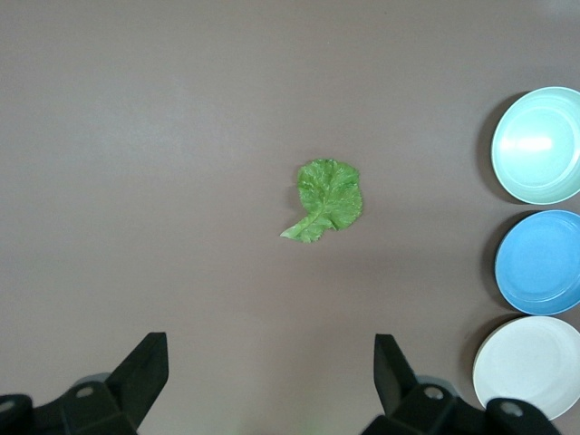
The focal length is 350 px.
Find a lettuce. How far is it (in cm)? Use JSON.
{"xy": [331, 198], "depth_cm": 61.0}
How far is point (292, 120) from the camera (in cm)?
60.1
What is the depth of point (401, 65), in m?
0.592
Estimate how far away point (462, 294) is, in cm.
66.0
